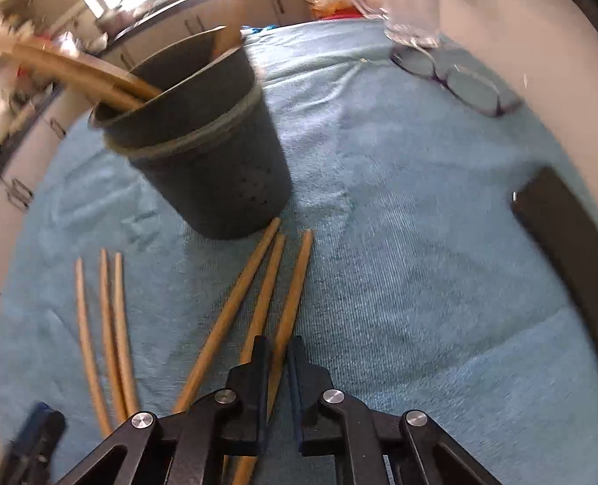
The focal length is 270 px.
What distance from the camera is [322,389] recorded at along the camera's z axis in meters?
0.077

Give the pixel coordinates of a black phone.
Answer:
(578,261)

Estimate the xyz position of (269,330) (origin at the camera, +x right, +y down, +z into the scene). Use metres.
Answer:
(-0.015, 0.044, 0.129)

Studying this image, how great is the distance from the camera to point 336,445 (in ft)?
0.185

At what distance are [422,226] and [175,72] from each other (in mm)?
162

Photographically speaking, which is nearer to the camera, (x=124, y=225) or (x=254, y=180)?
(x=254, y=180)

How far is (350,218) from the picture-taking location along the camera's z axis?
152mm

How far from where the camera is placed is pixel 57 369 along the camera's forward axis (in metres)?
0.133

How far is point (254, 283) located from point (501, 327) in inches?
5.44

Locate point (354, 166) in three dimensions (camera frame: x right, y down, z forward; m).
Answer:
(0.037, -0.050, 0.169)

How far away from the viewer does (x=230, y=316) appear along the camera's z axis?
0.131m

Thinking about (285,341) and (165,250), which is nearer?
(285,341)

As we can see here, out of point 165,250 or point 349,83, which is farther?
point 349,83

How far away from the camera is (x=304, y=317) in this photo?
129 mm

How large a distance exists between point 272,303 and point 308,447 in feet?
0.276

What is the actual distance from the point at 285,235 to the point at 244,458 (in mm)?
121

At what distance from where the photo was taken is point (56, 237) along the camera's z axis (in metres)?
0.206

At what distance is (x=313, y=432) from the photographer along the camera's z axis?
5.9 centimetres
